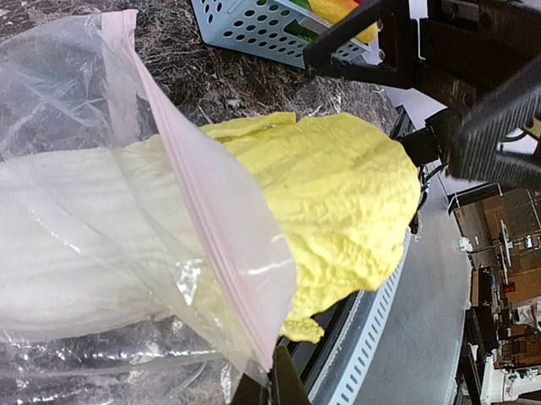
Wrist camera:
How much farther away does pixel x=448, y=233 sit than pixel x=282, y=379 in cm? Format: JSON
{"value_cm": 52.8}

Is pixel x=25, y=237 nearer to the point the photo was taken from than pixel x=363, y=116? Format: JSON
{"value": true}

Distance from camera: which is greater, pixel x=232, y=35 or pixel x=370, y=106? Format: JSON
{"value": "pixel x=370, y=106"}

